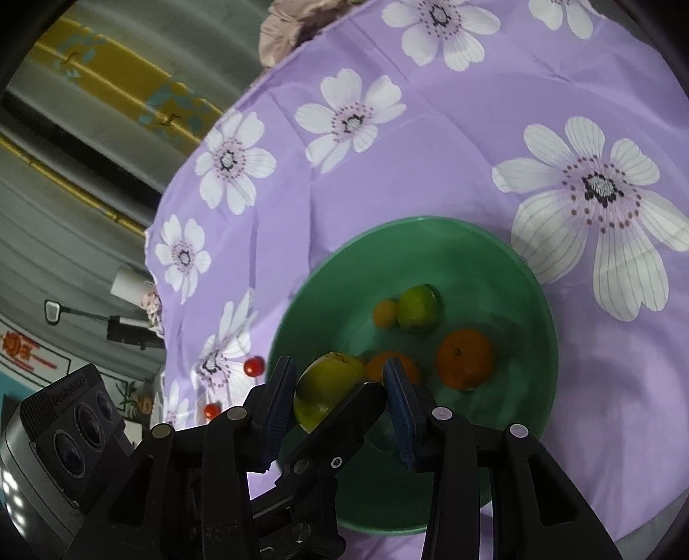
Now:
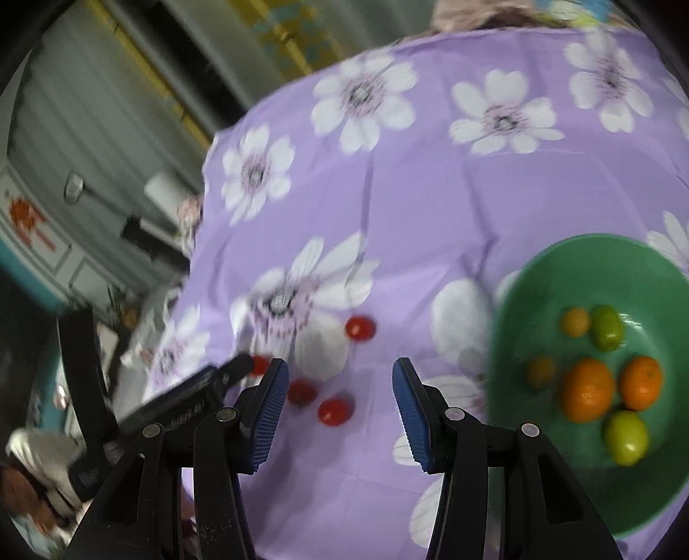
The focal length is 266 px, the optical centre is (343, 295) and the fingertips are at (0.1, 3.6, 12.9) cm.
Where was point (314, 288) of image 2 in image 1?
[225, 346]
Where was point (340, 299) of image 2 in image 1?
[238, 350]
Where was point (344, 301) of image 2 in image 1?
[240, 350]
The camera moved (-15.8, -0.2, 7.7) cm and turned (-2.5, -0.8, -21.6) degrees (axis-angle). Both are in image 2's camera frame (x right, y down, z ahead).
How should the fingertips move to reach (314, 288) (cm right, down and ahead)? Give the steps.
Match in image 1: (225, 346)
Lens distortion: too large to triangulate
Depth by eye ≈ 30.4 cm
Right of the camera = (x − centre x) × depth / focal length = (314 − 343) × 30.4 / 266 = -3.3 cm
Down from the camera = (y − centre y) × depth / focal length = (288 − 295) × 30.4 / 266 = -0.8 cm
From the fingertips = (right, down, depth) − fingertips = (-3.3, -0.8, 30.4) − (0.1, 3.6, 12.9) = (-3.4, -4.4, 17.5) cm
Is that point where the fingertips would close? no
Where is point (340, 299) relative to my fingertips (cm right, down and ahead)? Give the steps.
Match in image 1: (238, 350)
Lens distortion: too large to triangulate
Depth by eye ≈ 28.2 cm
Right of the camera = (x − centre x) × depth / focal length = (340 − 343) × 28.2 / 266 = -0.3 cm
Down from the camera = (y − centre y) × depth / focal length = (299 − 295) × 28.2 / 266 = 0.4 cm
From the fingertips = (right, down, depth) − fingertips = (-0.3, 0.4, 28.2) − (0.1, 3.6, 12.9) = (-0.4, -3.2, 15.3) cm
Is that point where the fingertips would close? no
